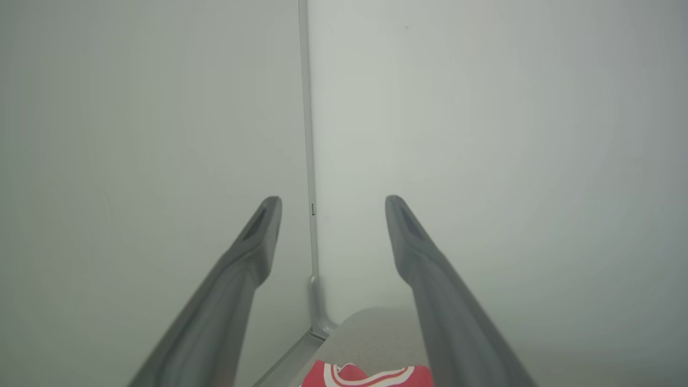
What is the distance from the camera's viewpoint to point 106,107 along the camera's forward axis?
35.9 cm

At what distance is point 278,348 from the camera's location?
69.2cm

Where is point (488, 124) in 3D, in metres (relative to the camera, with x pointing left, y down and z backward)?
(-0.290, -0.120, -0.520)

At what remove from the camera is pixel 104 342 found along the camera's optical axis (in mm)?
376

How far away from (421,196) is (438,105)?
207 mm

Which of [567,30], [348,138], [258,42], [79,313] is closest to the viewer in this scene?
[79,313]

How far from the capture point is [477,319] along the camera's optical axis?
0.187ft

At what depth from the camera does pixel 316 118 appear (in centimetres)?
72.5

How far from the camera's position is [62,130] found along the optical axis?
322 millimetres

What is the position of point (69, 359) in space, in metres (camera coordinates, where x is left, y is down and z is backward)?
(0.386, 0.247, -0.340)

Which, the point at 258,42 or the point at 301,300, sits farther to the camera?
the point at 301,300

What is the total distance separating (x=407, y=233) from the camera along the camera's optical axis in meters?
0.082

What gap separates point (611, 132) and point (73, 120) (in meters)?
0.818

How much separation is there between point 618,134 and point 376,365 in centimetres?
54.1

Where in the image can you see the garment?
[410, 379]

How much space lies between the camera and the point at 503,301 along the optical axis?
0.559m

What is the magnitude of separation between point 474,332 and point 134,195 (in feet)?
1.617
